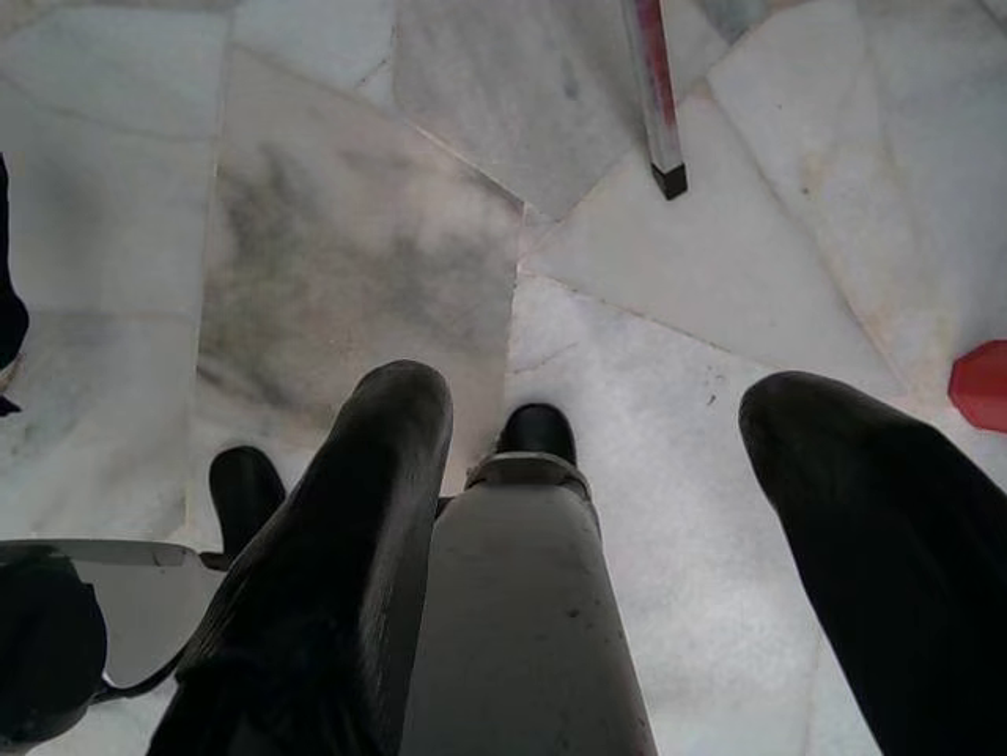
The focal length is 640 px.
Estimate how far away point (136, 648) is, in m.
0.35
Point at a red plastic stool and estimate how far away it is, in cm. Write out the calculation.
Position in the image: (977, 389)
Opposite edges: (977, 348), (977, 426)
Span in pixels = 426 − 348 = 78 px
Real span ≈ 7.1 cm
Depth = focal length × real span ÷ span in pixels = 640 × 7.1 ÷ 78 = 58.3 cm
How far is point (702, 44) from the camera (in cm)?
59.8
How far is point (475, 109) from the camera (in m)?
0.62
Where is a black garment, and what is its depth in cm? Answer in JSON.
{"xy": [892, 520], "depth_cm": 6.8}
